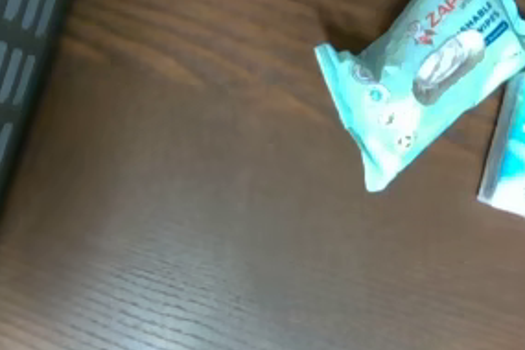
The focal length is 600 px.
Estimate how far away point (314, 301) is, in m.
0.344
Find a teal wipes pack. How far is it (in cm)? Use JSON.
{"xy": [459, 43], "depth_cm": 29.6}
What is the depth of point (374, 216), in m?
0.340
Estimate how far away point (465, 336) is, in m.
0.338
